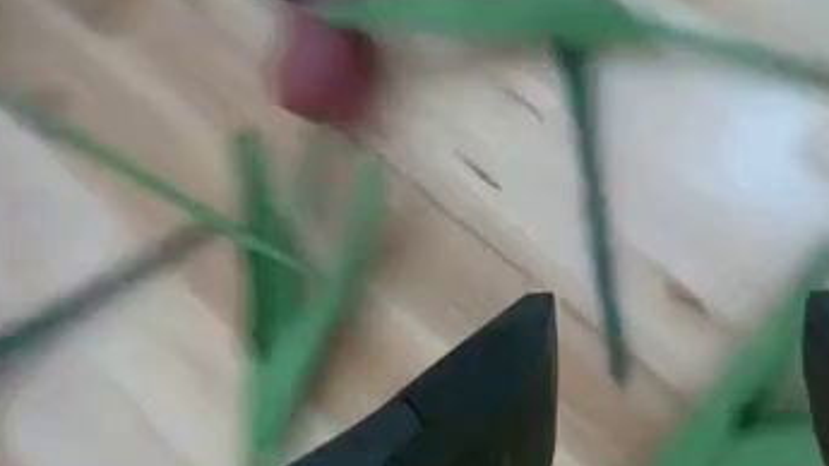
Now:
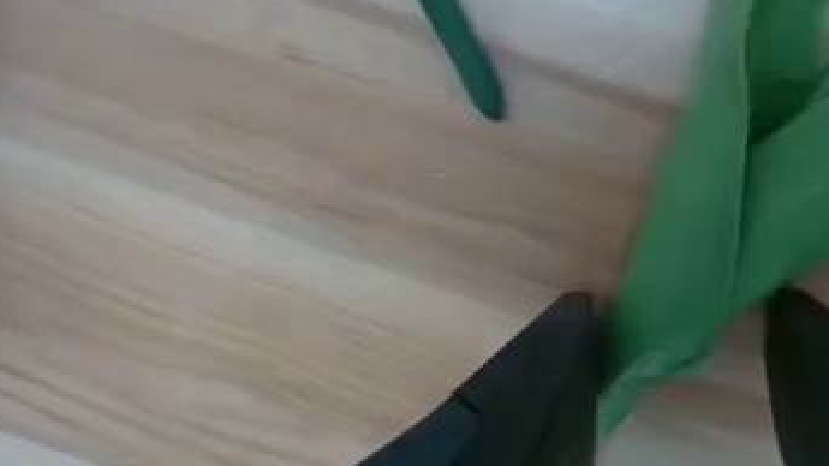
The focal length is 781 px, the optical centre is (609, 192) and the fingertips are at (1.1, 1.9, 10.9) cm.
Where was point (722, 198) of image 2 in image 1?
[702, 461]
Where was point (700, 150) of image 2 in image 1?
[692, 429]
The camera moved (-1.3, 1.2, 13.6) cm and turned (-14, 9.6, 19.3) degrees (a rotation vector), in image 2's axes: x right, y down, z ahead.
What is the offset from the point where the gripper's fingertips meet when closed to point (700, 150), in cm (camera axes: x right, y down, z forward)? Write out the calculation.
In image 1: (692, 429)
Lens distortion: small
Without the rotation = (692, 429) rotated by (14, -9.6, -19.3) degrees = (601, 216)
Disparity in x = 601 - 700 = -99 px
Pixels from centre = 601 - 609 = -8 px
Depth = (focal length * move right - pixels from centre * move ahead) / disparity = (781 * (-1.3) - (-8) * 13.6) / (-99) = (-1015.3 - (-108.8)) / (-99) = -906.5 / (-99) = 9.2 cm
Right of the camera = (x - centre x) * depth / focal length = (700 - 609) * 9.2 / 781 = 1.1 cm
Down from the camera = (y - centre y) * depth / focal length = (150 - 192) * 9.2 / 781 = -0.5 cm
Offset = (right, down, depth) - fingertips = (1.1, -0.5, 9.2) - (1.1, 1.9, 10.9) = (0.0, -2.4, -1.7) cm
Would closing now pinch that exact spot? no
